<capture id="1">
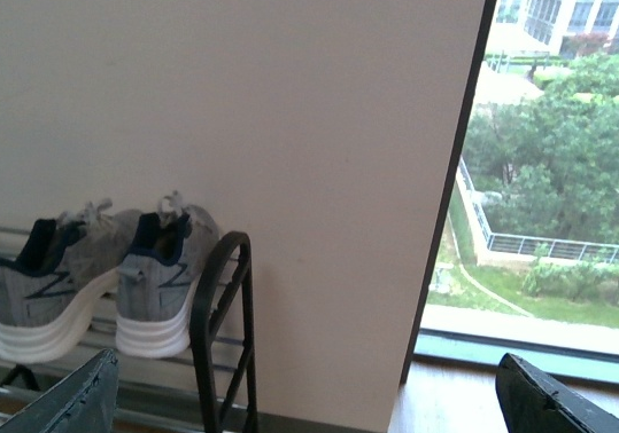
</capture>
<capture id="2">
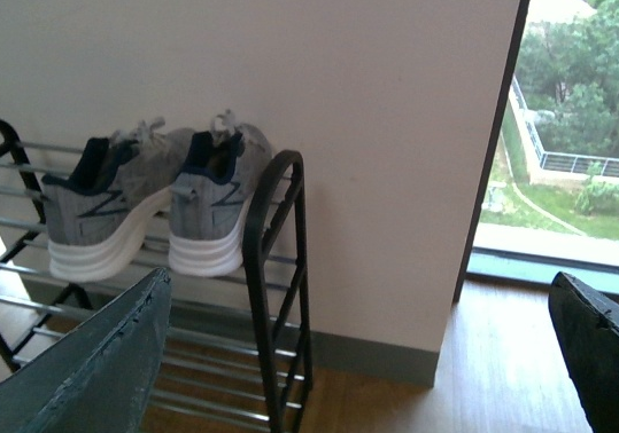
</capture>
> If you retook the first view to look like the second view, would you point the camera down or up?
down
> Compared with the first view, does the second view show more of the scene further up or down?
down
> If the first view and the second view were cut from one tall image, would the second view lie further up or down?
down
